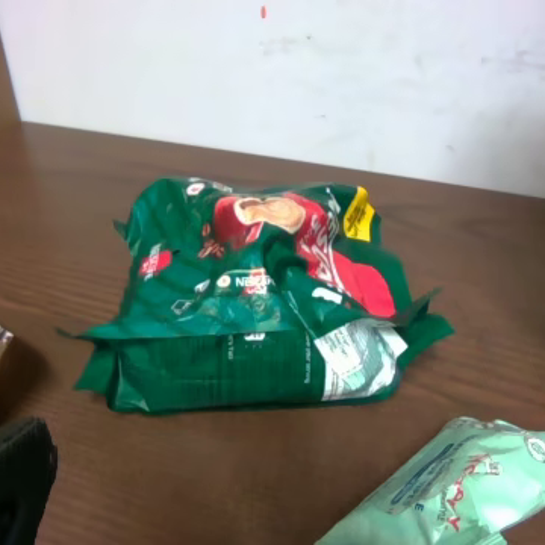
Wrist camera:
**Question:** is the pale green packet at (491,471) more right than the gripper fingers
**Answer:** yes

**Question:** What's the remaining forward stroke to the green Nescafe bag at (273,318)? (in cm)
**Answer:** 16.5 cm

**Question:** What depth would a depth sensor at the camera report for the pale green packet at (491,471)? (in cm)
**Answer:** 21.5 cm

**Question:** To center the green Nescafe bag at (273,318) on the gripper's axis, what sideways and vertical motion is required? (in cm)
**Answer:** left: 1.0 cm and down: 7.2 cm

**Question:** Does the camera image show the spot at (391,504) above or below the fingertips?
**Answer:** below

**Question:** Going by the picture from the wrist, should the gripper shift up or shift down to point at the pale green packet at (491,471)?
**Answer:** down

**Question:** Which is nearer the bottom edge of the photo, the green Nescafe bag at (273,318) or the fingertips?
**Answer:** the fingertips

